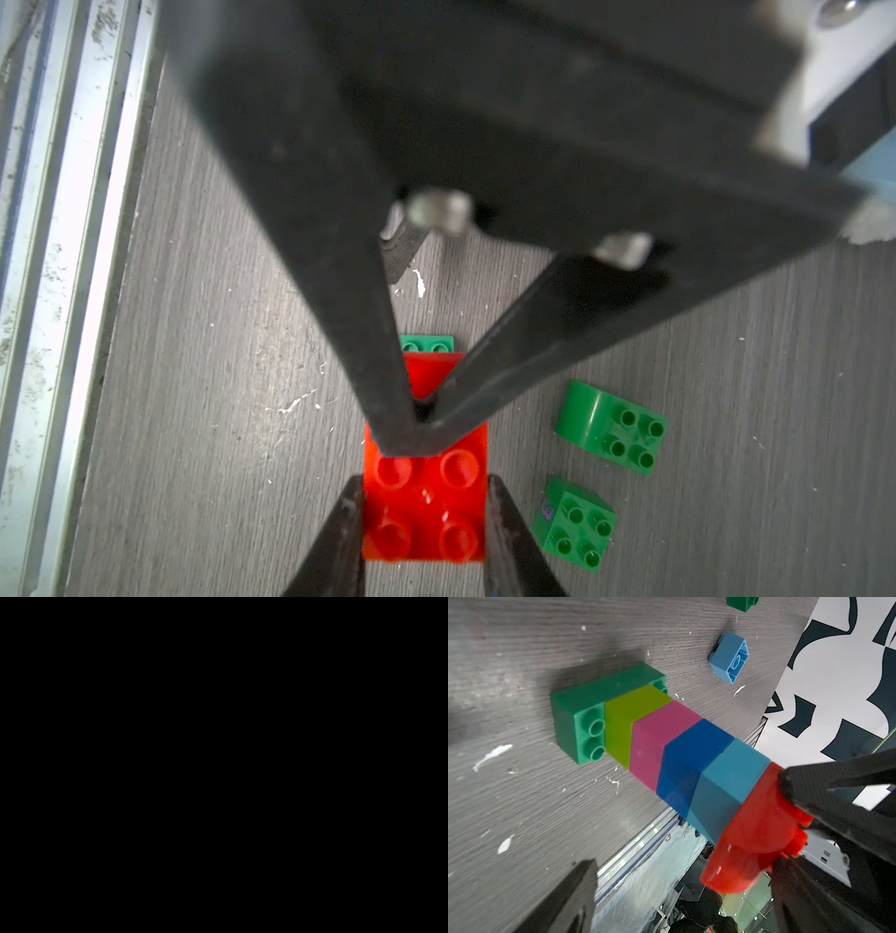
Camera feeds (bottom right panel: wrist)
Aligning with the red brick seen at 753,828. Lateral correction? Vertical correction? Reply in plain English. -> Slide 2.6 cm right and 2.1 cm up.
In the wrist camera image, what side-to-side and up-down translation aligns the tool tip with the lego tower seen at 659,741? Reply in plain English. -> 1.0 cm left and 3.9 cm up should do it.
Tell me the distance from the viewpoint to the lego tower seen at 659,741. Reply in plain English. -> Close to 10.5 cm.
